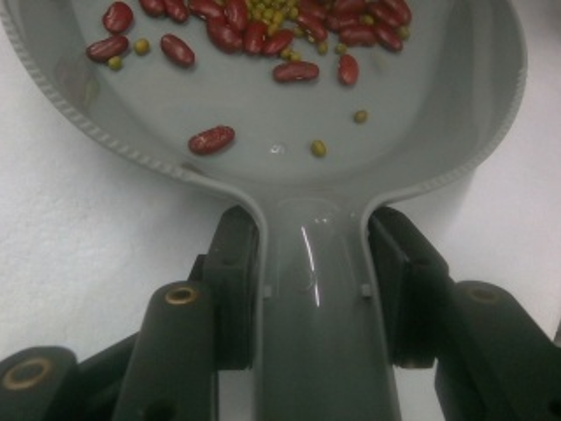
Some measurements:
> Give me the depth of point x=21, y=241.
Its depth is about 10.9 cm.
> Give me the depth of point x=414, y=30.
Its depth is about 17.0 cm.
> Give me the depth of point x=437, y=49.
Its depth is about 16.6 cm.
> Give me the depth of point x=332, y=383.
Its depth is about 7.3 cm.
